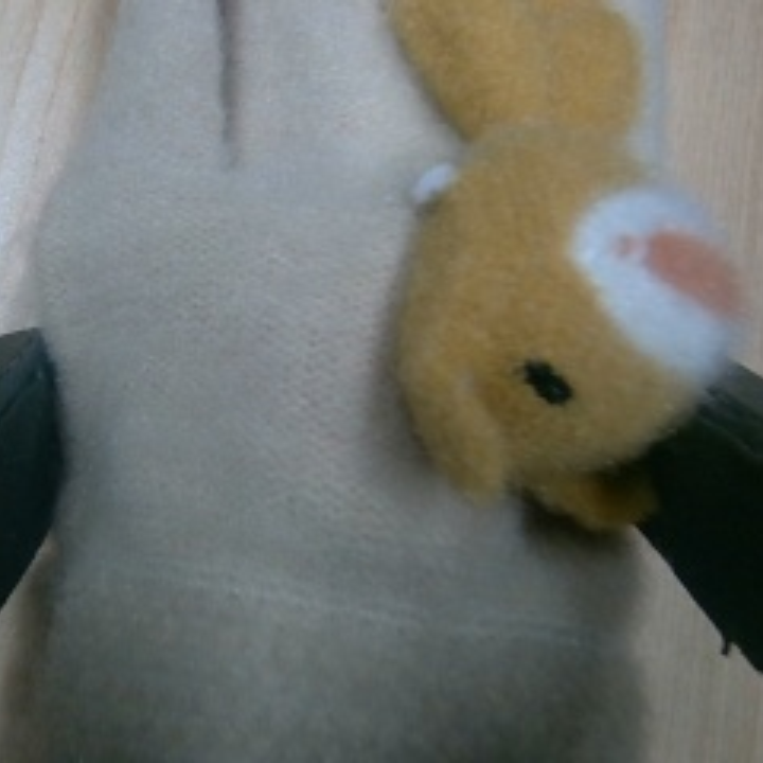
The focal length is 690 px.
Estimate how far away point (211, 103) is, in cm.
8.7
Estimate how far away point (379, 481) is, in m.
0.069
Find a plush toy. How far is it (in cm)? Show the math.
Location: (570, 309)
Endpoints: (413, 265), (721, 260)
Apparent size = sqrt((721 - 413)**2 + (265 - 260)**2) = 308 px
Physical size ~ 2.7 cm
Depth = focal length * physical size / apparent size = 690 * 2.7 / 308 = 6.0 cm
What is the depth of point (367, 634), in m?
0.069
